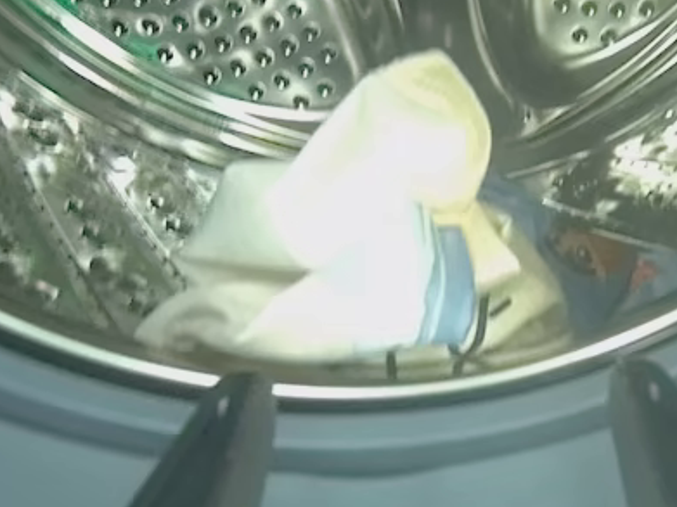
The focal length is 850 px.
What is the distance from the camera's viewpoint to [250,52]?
0.50m

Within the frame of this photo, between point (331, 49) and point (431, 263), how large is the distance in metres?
0.29

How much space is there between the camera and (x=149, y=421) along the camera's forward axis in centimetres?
22.5

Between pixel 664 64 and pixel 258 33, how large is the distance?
234 millimetres

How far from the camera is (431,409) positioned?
22.9 cm

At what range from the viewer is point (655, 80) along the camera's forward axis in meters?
0.48

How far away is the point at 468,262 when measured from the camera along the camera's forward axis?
0.23 metres

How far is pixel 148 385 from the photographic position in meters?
0.23

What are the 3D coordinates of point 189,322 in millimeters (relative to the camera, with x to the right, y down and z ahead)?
(-39, 18, 238)

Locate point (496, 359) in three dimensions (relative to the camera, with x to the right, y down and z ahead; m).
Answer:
(0.043, 0.029, 0.234)

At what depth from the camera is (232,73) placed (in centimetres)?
50.4

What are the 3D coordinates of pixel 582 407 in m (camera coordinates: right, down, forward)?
(0.064, 0.040, 0.218)

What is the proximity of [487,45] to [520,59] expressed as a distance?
0.02m

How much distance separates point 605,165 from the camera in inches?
18.58

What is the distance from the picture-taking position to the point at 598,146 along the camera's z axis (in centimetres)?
49.0
